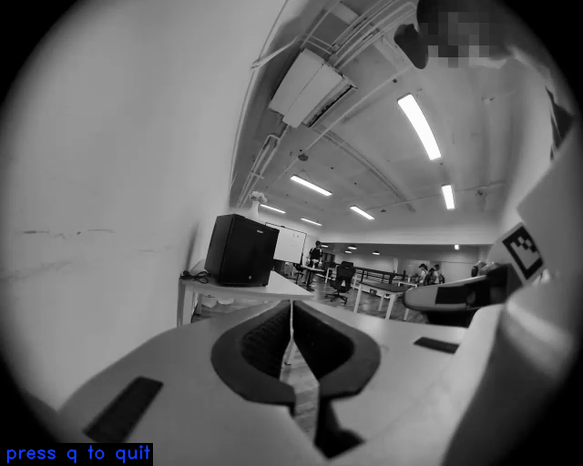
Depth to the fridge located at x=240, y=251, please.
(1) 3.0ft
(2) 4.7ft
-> (1)
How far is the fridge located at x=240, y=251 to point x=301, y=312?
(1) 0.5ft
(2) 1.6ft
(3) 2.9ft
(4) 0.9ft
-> (3)
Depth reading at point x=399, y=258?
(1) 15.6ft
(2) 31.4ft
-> (1)
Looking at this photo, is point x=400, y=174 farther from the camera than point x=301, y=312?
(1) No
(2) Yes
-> (2)
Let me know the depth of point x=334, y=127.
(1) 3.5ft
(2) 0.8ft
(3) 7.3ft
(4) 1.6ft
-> (3)
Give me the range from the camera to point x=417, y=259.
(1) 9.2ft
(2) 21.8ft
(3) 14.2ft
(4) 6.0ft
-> (3)
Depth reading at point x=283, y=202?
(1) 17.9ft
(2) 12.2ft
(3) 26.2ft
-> (1)
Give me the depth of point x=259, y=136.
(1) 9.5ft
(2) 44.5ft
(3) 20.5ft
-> (1)
